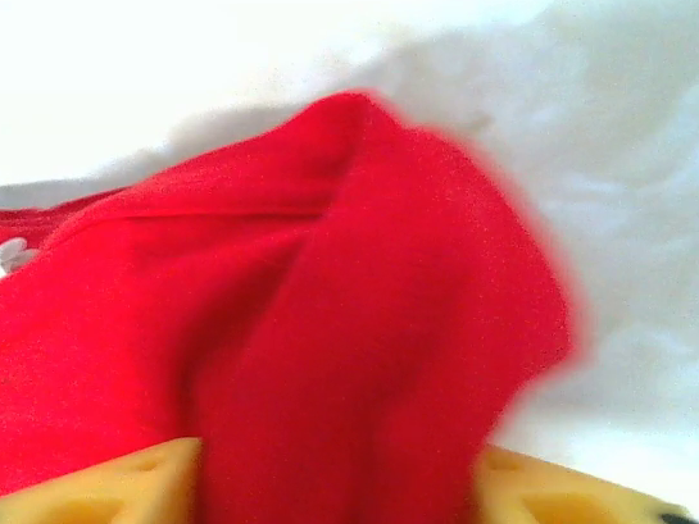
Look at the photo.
how much further forward from the gripper tips to the red cloth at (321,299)
2.7 cm
In the picture from the camera on the wrist, what's the up/down difference between the red cloth and the gripper's direction line?
2.0 cm up
